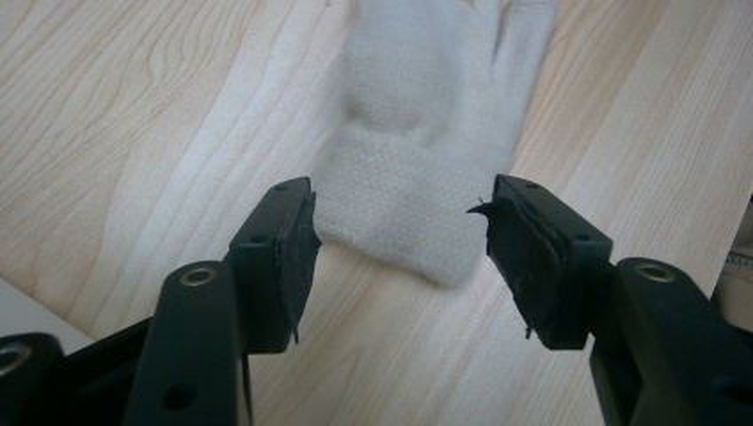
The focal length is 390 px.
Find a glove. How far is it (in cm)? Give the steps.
Position in the image: (441, 70)
Edge pixels: (343, 94), (513, 147)
Span in pixels = √((513 - 343)² + (147 - 94)²) = 178 px
True span ≈ 8.1 cm
Depth = focal length × true span / span in pixels = 390 × 8.1 / 178 = 17.7 cm
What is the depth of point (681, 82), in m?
0.203
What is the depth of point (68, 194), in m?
0.163
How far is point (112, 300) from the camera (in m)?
0.154
